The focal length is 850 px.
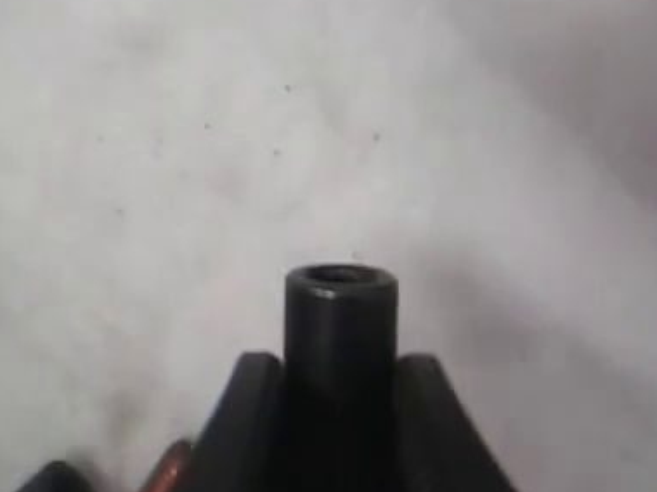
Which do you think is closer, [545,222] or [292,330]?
[292,330]

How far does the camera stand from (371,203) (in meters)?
0.167

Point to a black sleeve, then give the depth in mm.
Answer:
[338, 316], 107 mm

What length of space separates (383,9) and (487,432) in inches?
3.31

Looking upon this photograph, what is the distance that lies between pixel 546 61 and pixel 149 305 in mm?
93

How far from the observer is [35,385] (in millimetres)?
186

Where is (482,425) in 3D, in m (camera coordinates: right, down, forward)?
(0.030, 0.035, 0.169)

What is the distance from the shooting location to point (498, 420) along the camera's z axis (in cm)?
16.8

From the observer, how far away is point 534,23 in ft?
0.507

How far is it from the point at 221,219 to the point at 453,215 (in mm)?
47

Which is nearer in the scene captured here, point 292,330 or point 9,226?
point 292,330

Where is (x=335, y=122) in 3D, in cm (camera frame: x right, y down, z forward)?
(0.1, -2.4, 16.5)

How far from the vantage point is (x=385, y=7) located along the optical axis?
15.9cm

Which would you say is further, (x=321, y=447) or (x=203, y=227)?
(x=203, y=227)

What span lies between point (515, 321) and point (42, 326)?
3.80 inches

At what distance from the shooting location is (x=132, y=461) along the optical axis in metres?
0.185

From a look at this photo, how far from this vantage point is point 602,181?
6.17 inches

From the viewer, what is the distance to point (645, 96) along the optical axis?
153 millimetres
